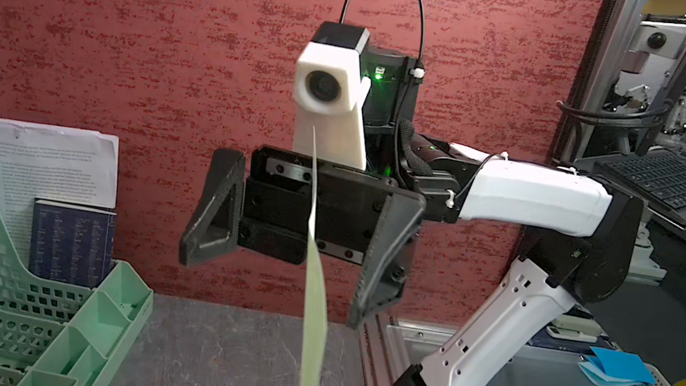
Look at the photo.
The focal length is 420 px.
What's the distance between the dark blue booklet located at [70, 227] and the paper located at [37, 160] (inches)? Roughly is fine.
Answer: 5 in.
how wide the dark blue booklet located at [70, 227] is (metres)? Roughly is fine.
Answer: 0.13 m.
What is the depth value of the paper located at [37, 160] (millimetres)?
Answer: 692 mm.
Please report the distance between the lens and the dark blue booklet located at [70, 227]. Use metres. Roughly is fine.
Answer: 0.70 m.
